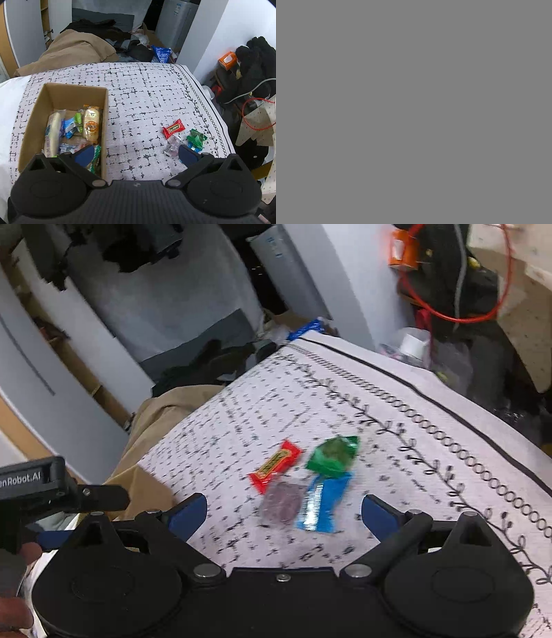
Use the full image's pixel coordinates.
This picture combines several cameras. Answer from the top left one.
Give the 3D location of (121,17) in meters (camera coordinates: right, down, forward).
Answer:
(-0.210, -1.358, 1.399)

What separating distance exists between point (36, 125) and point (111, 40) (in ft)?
4.33

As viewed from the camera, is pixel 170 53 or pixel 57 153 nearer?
pixel 57 153

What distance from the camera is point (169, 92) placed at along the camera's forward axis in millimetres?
422

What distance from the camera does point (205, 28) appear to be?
0.60 m

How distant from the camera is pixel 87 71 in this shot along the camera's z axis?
421 millimetres

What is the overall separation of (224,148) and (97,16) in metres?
1.89

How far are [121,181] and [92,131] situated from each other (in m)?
0.23

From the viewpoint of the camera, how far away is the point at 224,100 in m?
0.66

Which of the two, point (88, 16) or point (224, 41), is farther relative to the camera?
point (88, 16)

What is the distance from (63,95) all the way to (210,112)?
1.459 feet

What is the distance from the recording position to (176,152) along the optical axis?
27.8cm

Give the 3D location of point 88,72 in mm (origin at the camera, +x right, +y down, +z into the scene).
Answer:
(-171, -150, 417)

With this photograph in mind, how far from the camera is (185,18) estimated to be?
3.014 ft

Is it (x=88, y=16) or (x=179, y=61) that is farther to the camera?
(x=88, y=16)

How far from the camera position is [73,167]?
6.9cm

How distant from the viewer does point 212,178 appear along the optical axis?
5.5 cm
